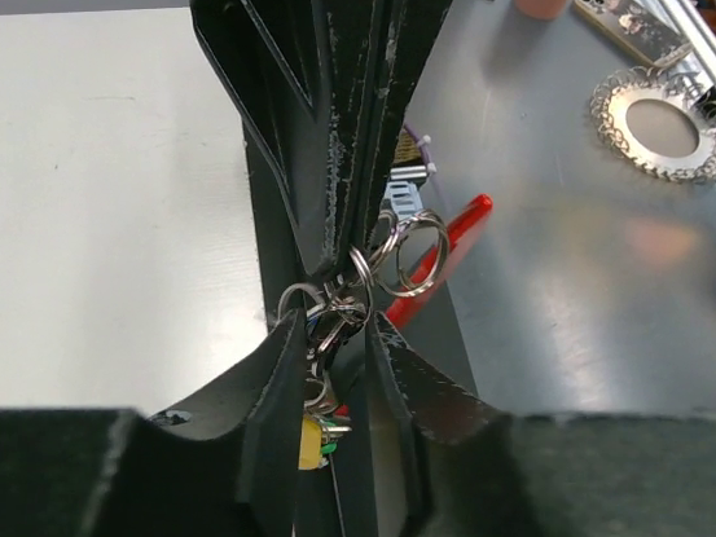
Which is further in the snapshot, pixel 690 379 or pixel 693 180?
pixel 693 180

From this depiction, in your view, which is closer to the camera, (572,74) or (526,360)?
(526,360)

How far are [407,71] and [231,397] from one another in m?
0.08

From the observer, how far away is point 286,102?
0.13m

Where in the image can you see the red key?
(448, 268)

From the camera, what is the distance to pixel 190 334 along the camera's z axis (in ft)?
1.37

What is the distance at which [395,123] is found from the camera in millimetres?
113

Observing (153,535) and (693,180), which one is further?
(693,180)

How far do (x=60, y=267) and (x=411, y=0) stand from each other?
16.75 inches

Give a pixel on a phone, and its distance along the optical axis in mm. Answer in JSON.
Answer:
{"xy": [629, 25], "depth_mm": 640}

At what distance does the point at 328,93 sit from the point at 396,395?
62 mm

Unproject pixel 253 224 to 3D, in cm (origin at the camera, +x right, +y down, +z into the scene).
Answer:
(-9.8, -4.1, 47.0)

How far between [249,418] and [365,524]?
13.57 inches

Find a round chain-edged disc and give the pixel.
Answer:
(659, 126)

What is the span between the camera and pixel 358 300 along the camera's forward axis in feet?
0.46

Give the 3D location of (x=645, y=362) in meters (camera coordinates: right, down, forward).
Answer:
(0.256, 0.084, 0.458)

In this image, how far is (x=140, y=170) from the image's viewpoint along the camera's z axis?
479mm

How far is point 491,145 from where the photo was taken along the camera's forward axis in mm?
543

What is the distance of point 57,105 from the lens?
0.50 metres

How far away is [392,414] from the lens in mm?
78
